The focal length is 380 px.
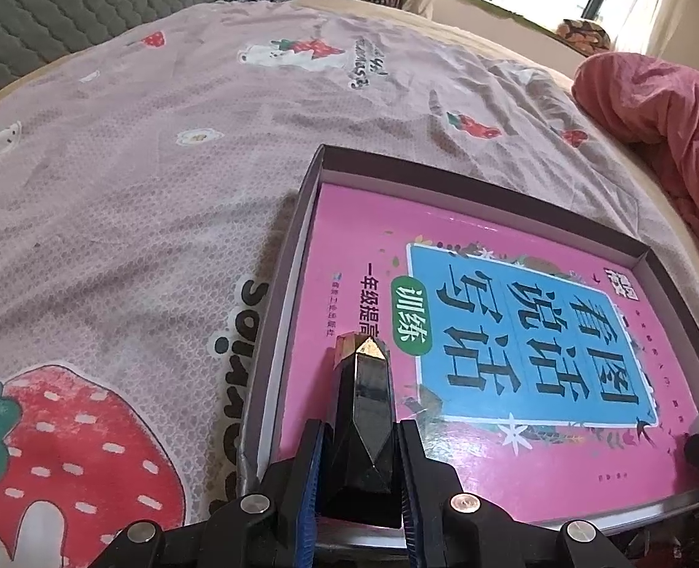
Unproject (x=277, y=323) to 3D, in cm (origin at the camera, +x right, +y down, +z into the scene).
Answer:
(-2.9, 1.6, 15.0)

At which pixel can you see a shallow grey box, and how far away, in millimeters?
(285, 293), 165 millimeters

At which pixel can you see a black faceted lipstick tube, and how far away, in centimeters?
(362, 422), 10.3 centimeters

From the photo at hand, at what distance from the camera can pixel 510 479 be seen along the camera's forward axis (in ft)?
0.444

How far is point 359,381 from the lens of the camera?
120 millimetres

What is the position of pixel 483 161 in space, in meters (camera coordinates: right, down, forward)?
(0.134, -0.128, 0.358)

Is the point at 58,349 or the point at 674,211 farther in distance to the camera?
the point at 674,211

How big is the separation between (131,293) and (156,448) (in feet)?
0.258

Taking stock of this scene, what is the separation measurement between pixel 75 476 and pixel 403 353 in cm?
15.1

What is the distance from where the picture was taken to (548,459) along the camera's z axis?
14.4cm

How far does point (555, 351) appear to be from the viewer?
191 millimetres

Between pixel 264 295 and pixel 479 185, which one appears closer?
pixel 264 295

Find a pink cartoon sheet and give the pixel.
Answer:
[94, 189]

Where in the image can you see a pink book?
(494, 342)

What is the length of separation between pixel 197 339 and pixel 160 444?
0.167 feet

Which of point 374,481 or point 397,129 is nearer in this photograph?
point 374,481

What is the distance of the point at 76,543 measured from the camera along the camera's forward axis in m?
0.082

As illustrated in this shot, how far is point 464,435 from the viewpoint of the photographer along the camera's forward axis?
0.148 m

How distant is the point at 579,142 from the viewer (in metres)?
0.503

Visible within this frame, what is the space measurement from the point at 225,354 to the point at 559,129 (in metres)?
0.641

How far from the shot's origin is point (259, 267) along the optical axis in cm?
19.3
